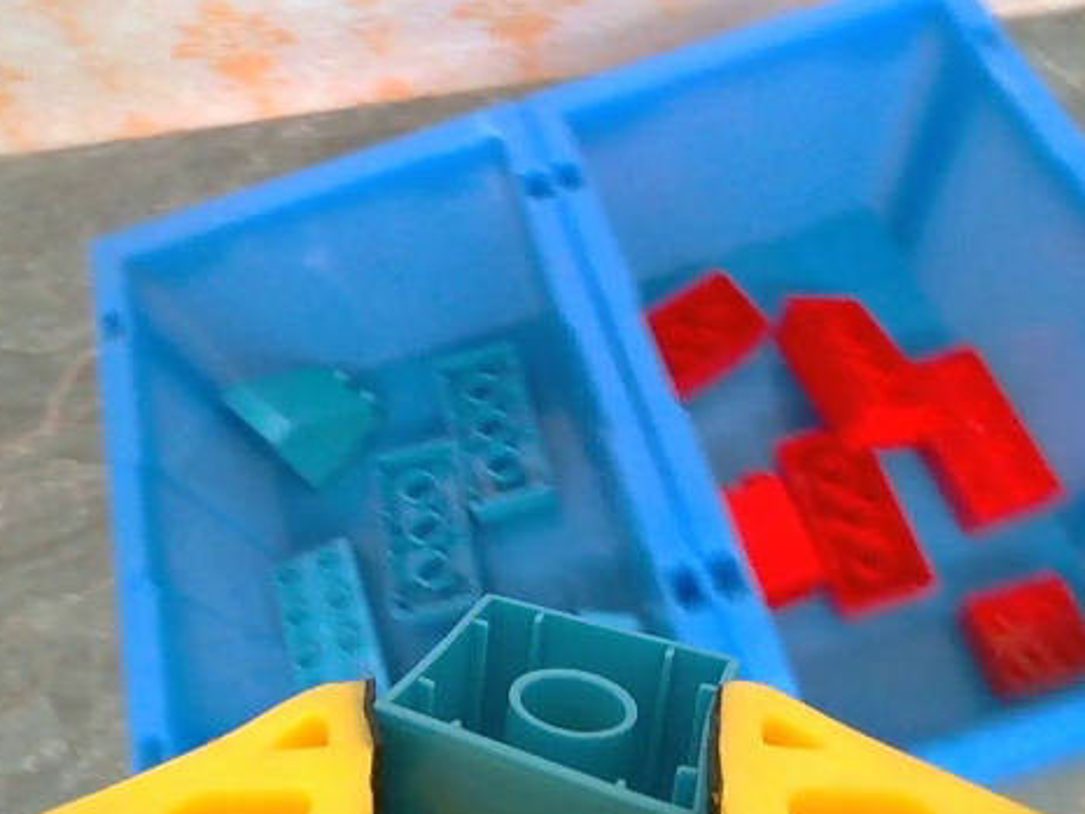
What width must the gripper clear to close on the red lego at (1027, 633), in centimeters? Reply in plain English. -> To grasp the red lego at (1027, 633), the gripper must open about 3.6 centimeters.
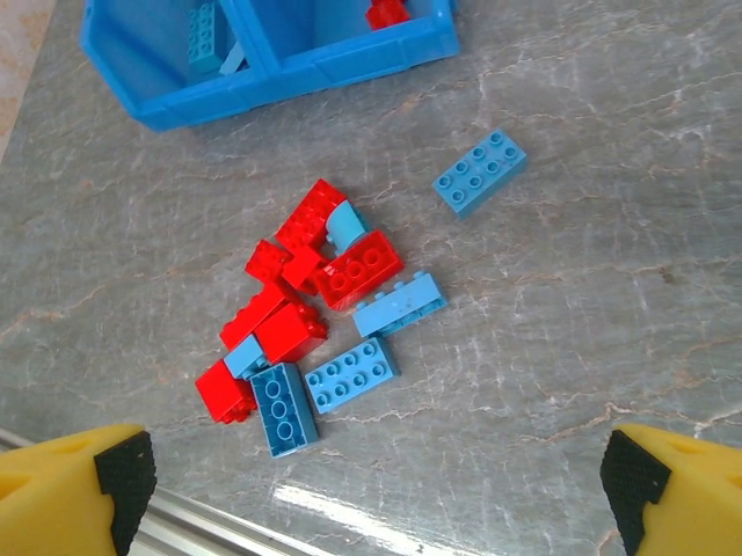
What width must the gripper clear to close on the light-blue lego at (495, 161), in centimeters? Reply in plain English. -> To grasp the light-blue lego at (495, 161), the gripper must open about 3.5 centimeters.
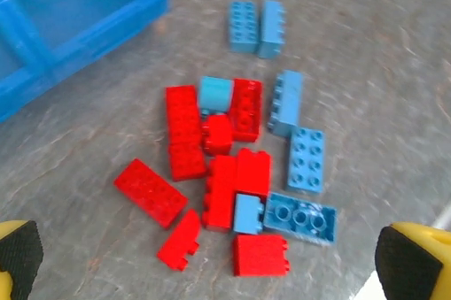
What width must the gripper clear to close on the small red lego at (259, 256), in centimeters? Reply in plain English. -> To grasp the small red lego at (259, 256), the gripper must open about 4.2 centimeters.
